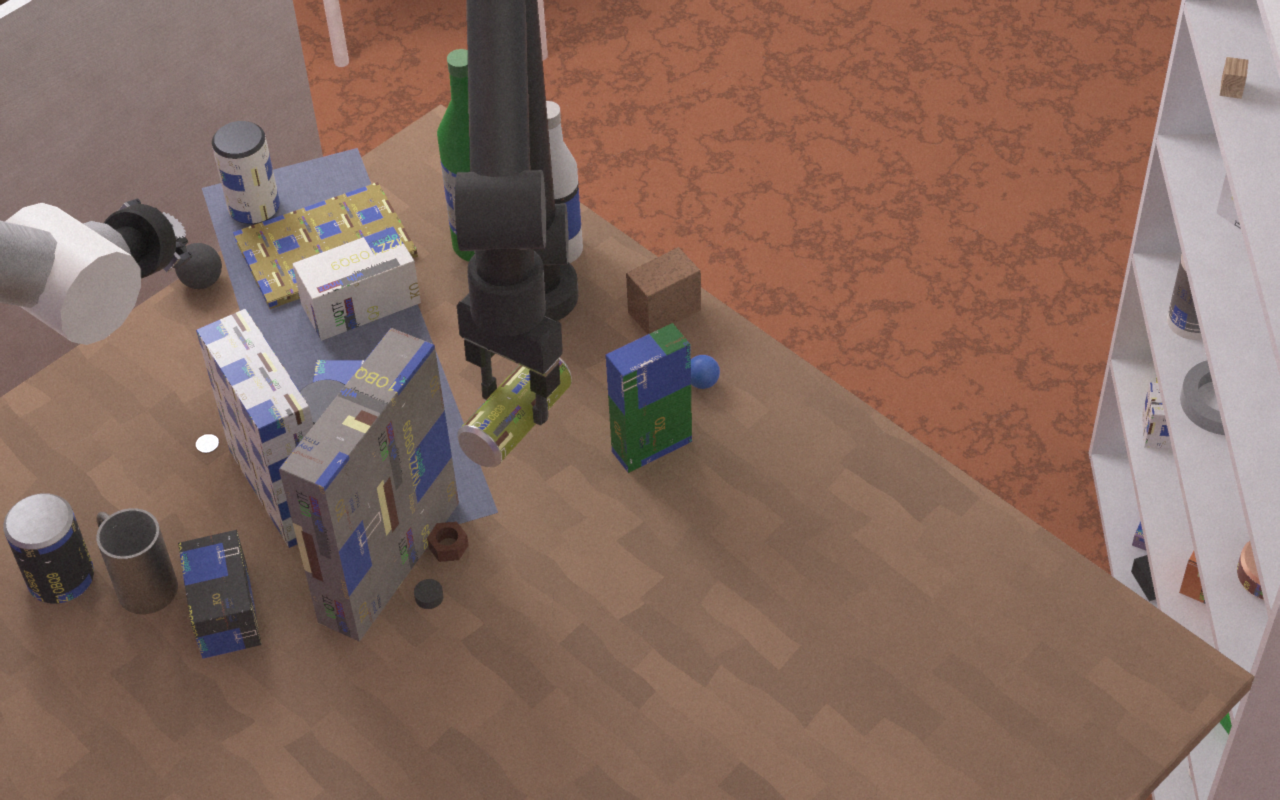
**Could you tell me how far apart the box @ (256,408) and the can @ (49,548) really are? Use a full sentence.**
In the real scene, the box @ (256,408) and the can @ (49,548) are separated by 0.27 metres, point to point.

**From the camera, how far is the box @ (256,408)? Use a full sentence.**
In this image, the depth of the box @ (256,408) is roughly 2.28 metres.

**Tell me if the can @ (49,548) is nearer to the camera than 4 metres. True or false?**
True.

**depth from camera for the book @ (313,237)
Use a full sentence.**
The depth of the book @ (313,237) is 2.72 metres.

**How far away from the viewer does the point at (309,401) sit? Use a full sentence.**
The point at (309,401) is at a depth of 2.40 metres.

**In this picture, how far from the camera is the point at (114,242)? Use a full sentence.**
The point at (114,242) sits 2.34 metres from the camera.

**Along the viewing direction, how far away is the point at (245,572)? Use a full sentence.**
The distance between the camera and the point at (245,572) comes out to 2.35 metres.

